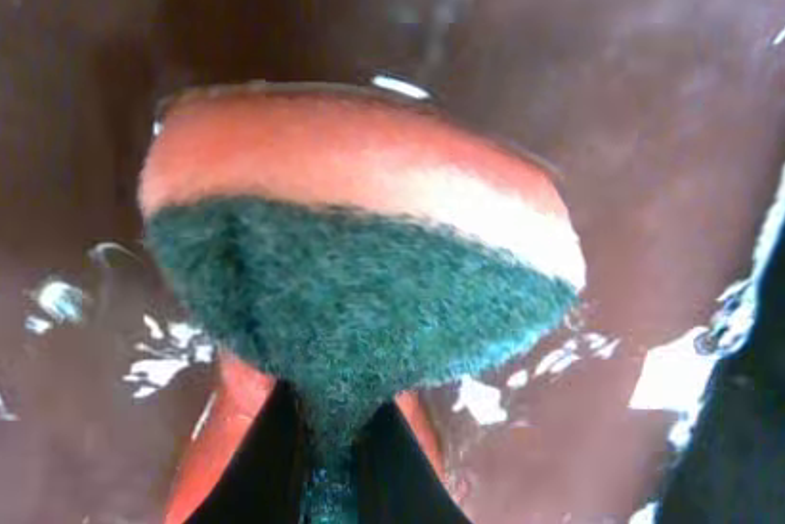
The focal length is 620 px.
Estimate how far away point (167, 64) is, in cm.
8.2
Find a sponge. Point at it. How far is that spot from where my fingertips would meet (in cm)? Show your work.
Where the fingertips would meet: pixel (322, 405), depth ≈ 9.5 cm
Sponge: pixel (367, 251), depth ≈ 7.0 cm
Ahead = object depth − fingertip depth = 7.0 − 9.5 = -2.5 cm
Right of the fingertips ≈ 0.5 cm
Down from the fingertips ≈ -2.6 cm
Distance = √(ahead² + right² + down²) = √((-2.5)² + 0.5² + (-2.6)²) = 3.6 cm
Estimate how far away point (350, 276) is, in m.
0.071
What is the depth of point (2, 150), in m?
0.086
